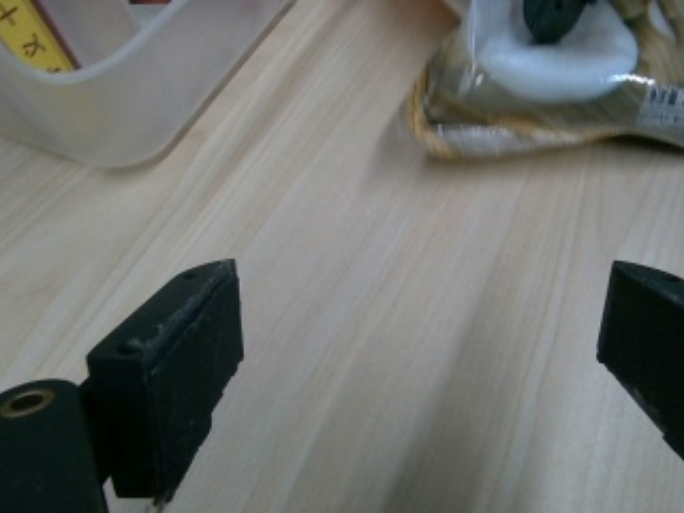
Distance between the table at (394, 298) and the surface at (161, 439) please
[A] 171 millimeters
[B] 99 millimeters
B
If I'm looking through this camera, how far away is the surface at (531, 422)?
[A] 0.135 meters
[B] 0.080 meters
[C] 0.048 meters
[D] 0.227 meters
A
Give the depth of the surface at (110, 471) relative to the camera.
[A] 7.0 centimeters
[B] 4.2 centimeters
A
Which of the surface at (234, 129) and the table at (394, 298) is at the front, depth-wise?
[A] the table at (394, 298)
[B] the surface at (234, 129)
A
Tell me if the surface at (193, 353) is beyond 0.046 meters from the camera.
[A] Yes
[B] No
A
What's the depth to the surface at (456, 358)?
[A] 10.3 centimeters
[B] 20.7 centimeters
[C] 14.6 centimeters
C
